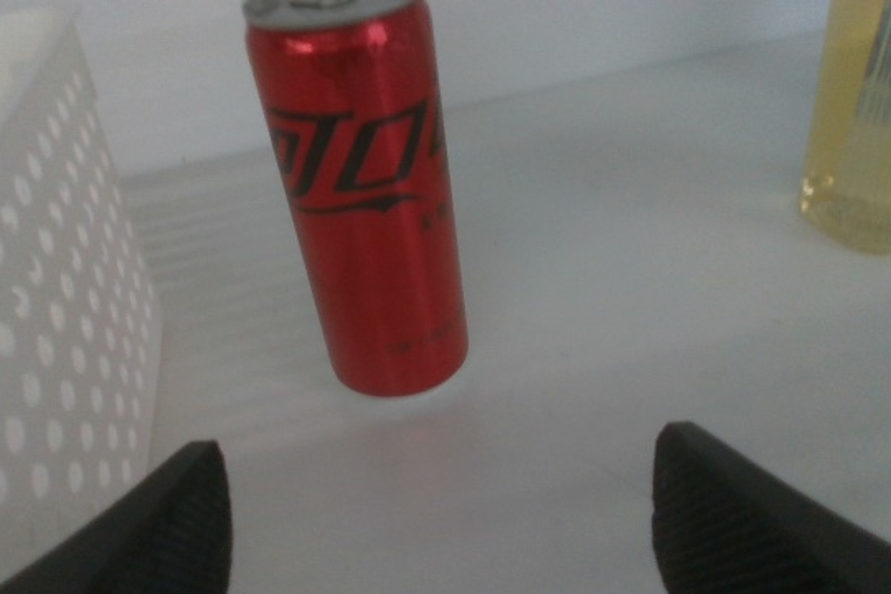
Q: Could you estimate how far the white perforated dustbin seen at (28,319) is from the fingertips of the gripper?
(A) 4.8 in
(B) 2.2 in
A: (A)
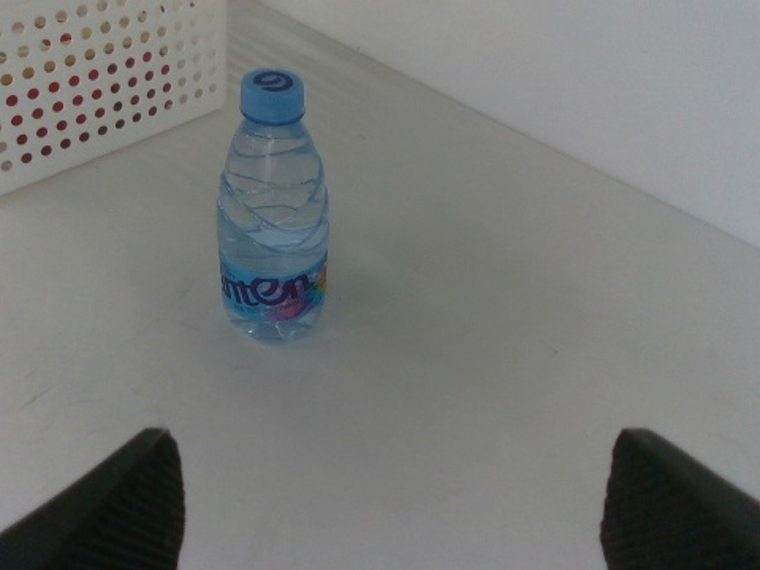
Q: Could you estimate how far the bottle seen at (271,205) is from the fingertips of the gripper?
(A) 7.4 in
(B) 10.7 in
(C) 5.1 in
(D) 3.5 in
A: (B)
